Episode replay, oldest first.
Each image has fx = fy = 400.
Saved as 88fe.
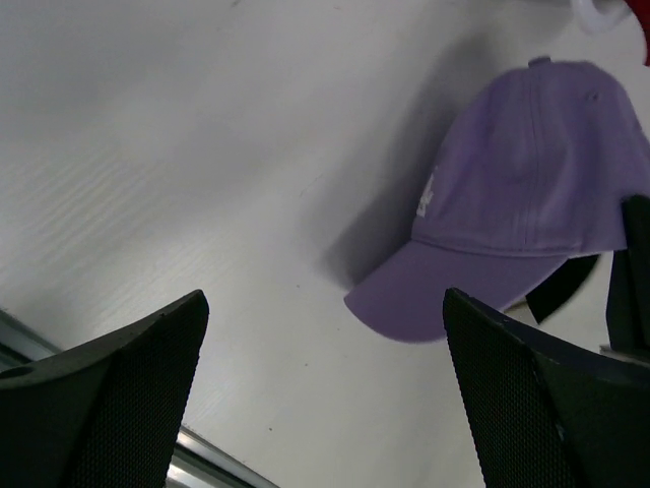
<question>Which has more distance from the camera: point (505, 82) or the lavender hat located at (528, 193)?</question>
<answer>Point (505, 82)</answer>
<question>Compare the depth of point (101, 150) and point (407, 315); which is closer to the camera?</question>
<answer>Point (101, 150)</answer>
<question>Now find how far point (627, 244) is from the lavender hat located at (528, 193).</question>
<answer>5.8 cm</answer>
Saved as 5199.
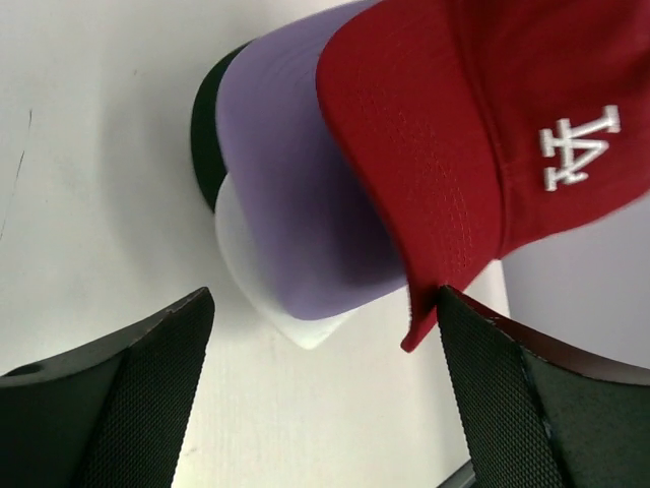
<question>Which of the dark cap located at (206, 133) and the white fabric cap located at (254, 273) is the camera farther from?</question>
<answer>The dark cap</answer>
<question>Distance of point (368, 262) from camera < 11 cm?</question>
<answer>No</answer>
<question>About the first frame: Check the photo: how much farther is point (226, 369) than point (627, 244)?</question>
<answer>9.0 cm</answer>
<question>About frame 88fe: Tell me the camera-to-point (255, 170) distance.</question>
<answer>26.4 cm</answer>
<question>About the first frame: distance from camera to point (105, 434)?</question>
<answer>8.1 cm</answer>
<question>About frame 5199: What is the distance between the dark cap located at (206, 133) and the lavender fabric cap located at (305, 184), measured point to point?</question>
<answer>14.4 cm</answer>
